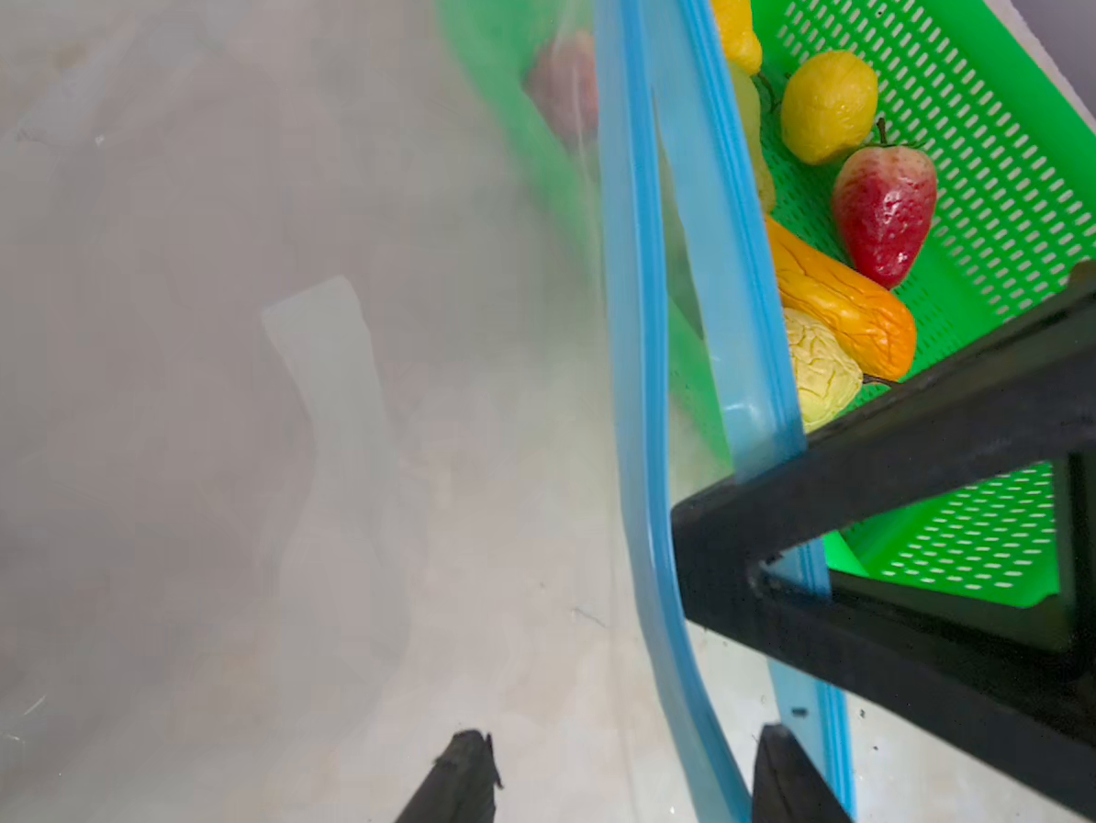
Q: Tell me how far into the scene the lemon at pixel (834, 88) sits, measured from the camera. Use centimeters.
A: It's 34.7 centimeters away.
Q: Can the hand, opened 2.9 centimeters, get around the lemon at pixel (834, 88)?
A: no
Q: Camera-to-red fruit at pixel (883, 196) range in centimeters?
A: The red fruit at pixel (883, 196) sits about 34.1 centimeters away.
